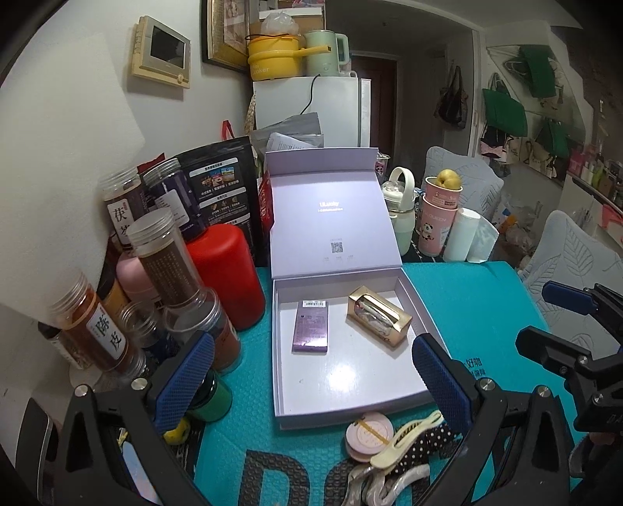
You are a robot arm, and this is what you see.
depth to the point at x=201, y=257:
11.3 in
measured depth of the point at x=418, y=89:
85.9 in
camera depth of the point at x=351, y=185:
17.9 in
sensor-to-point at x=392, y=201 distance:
17.4 in
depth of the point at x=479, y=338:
12.7 in
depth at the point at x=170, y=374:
2.8 in
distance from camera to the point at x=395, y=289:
16.5 in
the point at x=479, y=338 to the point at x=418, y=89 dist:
124.2 in
